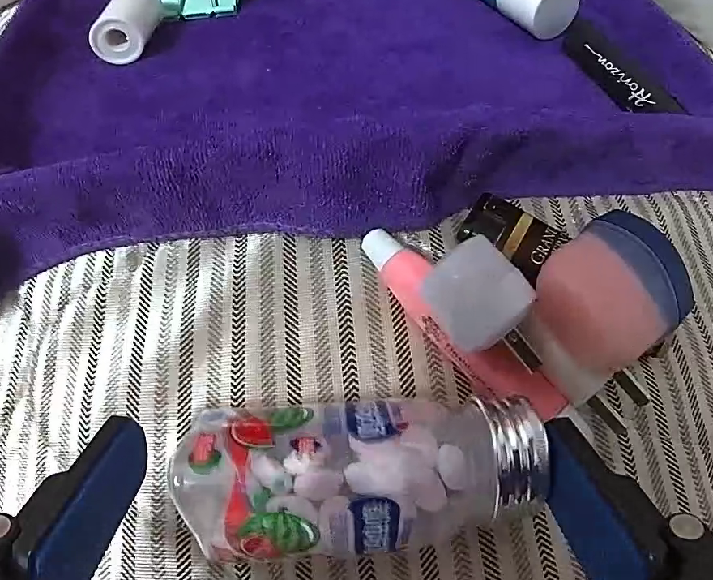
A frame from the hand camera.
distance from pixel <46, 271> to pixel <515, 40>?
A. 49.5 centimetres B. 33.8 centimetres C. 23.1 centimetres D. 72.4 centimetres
C
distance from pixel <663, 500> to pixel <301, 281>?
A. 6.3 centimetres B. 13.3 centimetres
B
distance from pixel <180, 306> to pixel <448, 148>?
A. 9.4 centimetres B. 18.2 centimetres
A
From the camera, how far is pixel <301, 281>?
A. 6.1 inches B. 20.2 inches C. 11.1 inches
A
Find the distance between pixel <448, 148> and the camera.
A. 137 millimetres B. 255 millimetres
A
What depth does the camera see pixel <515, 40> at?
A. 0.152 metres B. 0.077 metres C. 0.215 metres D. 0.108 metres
C
